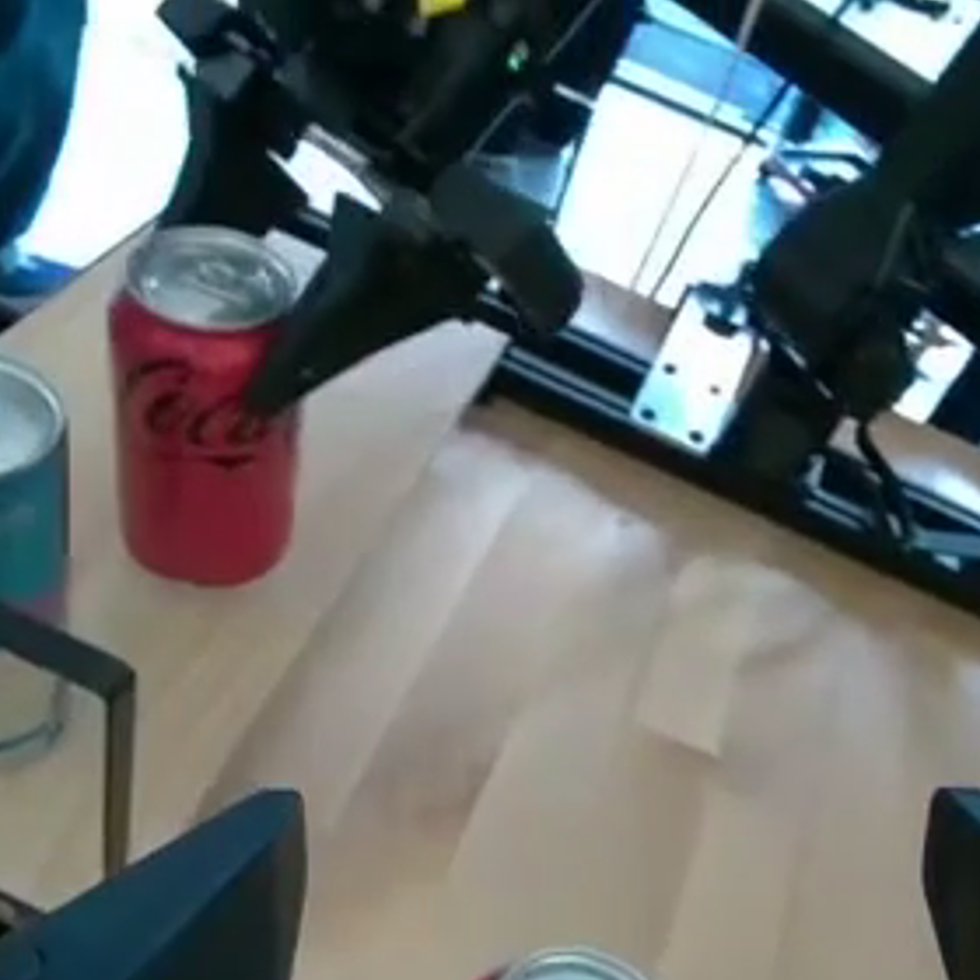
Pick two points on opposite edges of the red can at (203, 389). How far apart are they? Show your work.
Actual size ≈ 13.1 cm
Opposite edges: (203, 229), (203, 582)
Apparent size = 582 − 229 = 353 px
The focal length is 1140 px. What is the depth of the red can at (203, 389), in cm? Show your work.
Distance = focal length × actual size ÷ apparent size = 1140 × 13.1 ÷ 353 = 42.3 cm
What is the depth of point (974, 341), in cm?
82.7
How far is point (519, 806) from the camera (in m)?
0.480
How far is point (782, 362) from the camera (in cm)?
62.3
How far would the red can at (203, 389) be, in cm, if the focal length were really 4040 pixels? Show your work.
Distance = focal length × actual size ÷ apparent size = 4040 × 13.1 ÷ 353 = 149.9 cm
